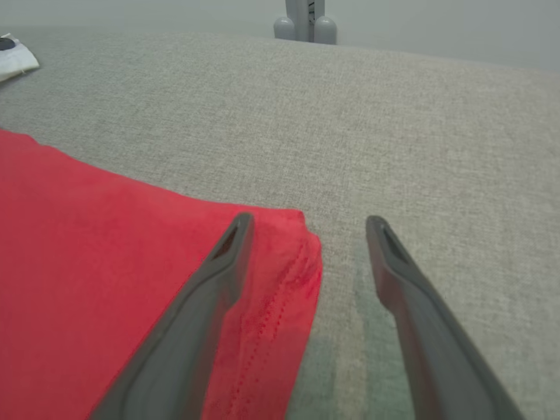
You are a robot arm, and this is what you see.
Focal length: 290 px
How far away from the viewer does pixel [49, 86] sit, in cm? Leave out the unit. 21.7
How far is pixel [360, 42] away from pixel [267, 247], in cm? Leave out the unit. 48.9
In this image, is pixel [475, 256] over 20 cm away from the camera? No.
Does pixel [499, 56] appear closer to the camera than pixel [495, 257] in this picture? No.
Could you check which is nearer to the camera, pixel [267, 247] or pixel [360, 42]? pixel [267, 247]
